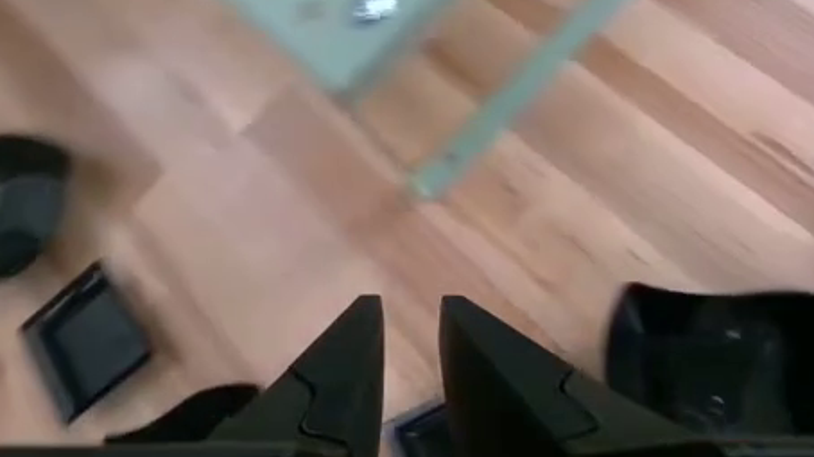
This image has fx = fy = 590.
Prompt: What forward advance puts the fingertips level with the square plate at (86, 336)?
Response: It's 0.166 meters.

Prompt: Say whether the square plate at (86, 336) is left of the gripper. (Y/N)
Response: Y.

